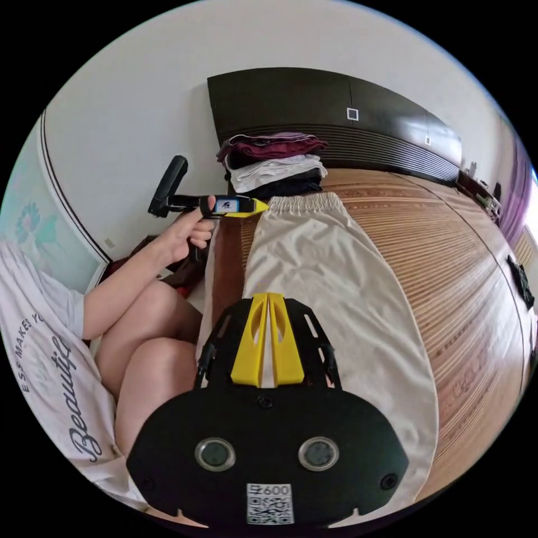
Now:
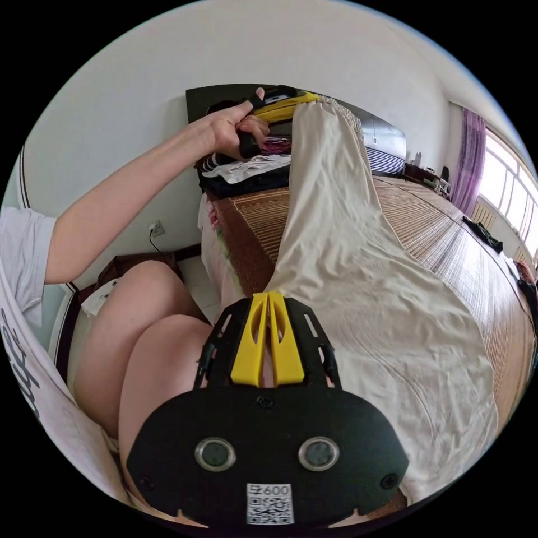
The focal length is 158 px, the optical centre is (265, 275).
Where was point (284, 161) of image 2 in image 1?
[306, 165]
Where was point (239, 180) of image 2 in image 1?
[250, 189]
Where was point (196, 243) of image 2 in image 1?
hidden
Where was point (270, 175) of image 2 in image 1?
[288, 181]
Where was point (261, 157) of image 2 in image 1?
[277, 161]
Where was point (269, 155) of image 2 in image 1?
[289, 158]
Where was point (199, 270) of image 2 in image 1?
hidden
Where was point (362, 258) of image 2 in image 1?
[345, 335]
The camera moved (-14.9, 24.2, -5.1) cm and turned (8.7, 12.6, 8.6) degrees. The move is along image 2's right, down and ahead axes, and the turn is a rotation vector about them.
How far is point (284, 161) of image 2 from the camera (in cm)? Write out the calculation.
In image 1: (306, 165)
Lens distortion: too large to triangulate
Depth ≈ 86.7 cm
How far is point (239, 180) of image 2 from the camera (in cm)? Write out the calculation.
In image 1: (250, 189)
Lens distortion: too large to triangulate
Depth ≈ 81.0 cm
